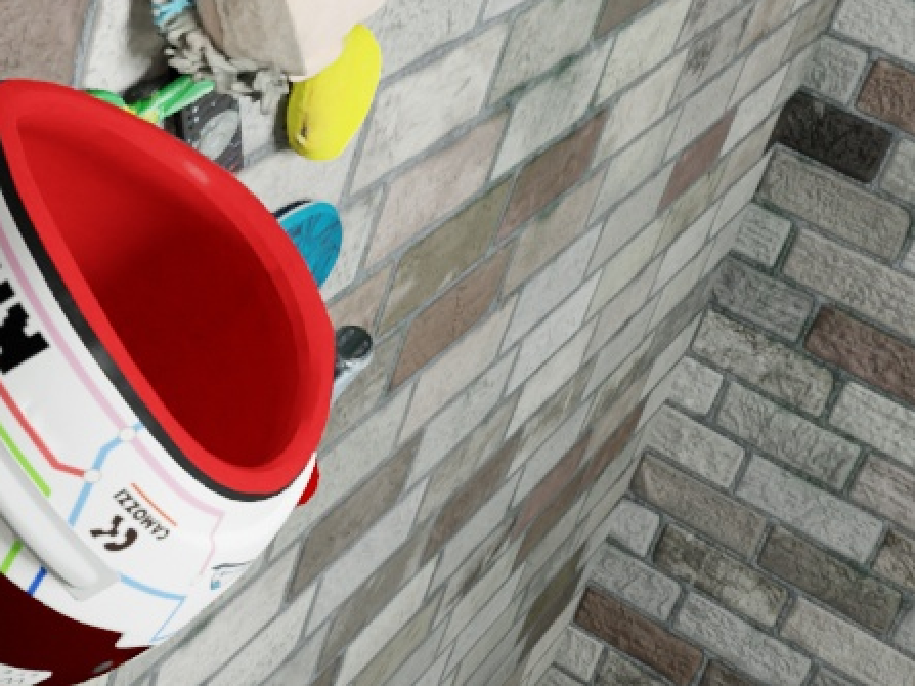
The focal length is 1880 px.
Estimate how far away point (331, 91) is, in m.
1.177
